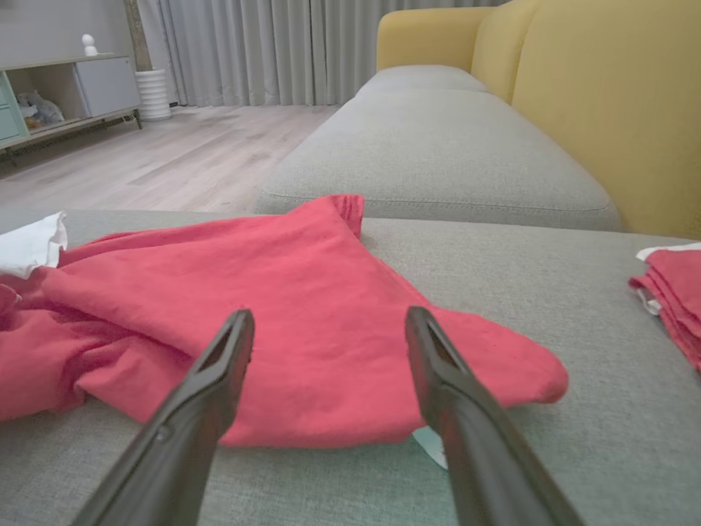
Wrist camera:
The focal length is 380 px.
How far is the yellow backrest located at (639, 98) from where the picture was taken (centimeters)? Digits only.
58.4
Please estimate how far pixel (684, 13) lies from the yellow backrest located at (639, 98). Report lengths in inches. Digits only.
4.4
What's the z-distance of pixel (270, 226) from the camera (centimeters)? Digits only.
28.2
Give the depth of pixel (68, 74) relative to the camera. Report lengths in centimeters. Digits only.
214.9
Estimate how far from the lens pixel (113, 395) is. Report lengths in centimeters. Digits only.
16.1
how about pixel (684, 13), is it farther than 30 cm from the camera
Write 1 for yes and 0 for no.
1
